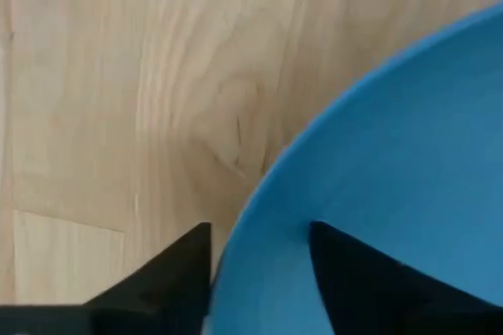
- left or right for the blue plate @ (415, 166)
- right
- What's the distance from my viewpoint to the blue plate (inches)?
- 4.0 inches
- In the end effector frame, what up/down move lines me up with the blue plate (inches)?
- up 1.0 inches
